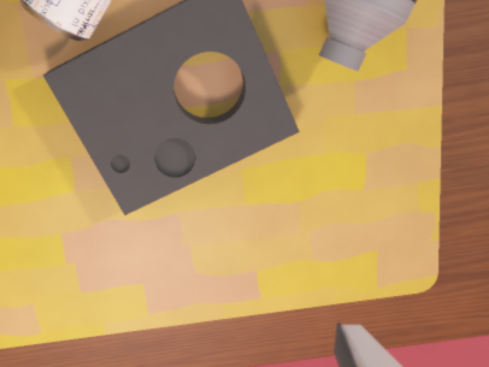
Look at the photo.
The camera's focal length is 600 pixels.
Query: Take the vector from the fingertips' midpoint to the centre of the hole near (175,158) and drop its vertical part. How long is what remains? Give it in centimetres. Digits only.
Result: 4.7
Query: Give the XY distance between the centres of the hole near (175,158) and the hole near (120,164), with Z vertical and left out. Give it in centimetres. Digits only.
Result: 4.1
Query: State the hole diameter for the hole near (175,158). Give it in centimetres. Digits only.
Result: 3.1
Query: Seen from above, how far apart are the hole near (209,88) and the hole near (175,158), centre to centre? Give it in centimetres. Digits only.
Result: 5.8
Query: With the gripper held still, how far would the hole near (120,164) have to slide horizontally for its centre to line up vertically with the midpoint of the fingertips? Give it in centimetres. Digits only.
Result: 5.9
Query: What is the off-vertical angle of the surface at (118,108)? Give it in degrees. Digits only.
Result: 90
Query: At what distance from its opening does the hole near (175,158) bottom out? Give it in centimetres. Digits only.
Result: 0.5
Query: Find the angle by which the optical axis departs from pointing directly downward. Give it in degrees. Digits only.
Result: 20
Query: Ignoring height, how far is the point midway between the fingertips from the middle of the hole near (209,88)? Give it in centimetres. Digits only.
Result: 3.5
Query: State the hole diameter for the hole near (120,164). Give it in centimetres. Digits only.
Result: 1.4
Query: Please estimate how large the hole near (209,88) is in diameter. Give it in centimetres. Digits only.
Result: 5.2
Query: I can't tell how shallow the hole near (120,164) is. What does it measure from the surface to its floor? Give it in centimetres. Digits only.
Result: 0.4
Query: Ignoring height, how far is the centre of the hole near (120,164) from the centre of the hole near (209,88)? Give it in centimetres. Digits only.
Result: 8.7
